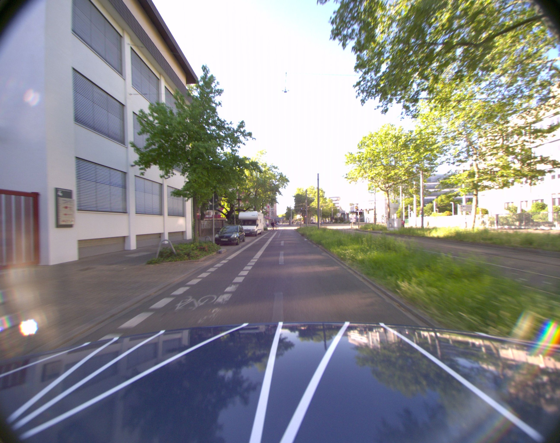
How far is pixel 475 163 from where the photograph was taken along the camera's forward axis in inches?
588

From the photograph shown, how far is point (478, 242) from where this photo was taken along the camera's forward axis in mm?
11310

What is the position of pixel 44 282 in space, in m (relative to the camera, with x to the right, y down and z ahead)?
(-6.95, 1.72, 5.78)

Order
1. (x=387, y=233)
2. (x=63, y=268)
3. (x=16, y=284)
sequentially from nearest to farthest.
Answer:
(x=16, y=284), (x=63, y=268), (x=387, y=233)

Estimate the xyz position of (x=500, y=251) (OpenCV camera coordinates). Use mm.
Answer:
(10712, 1380, 9622)

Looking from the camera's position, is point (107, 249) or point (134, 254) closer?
point (107, 249)

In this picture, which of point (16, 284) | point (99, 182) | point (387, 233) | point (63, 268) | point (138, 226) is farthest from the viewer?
point (387, 233)

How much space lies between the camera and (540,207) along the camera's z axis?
111 feet

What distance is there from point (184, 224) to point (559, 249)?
855 inches

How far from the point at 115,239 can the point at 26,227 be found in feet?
10.9

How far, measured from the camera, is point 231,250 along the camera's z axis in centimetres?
1221

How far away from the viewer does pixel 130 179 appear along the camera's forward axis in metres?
11.0

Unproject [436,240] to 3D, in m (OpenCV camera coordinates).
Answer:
(11.18, 1.20, 14.18)

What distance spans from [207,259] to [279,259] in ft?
10.7

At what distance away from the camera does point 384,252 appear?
7.45 metres

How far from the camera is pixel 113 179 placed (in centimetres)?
1012

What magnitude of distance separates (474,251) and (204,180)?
1368 centimetres

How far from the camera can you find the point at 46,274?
6.67 m

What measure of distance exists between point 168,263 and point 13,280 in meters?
4.07

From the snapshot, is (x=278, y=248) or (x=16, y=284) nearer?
(x=16, y=284)

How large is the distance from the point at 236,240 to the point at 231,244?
0.43m

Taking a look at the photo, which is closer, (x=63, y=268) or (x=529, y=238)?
(x=63, y=268)

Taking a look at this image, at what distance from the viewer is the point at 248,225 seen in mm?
22389
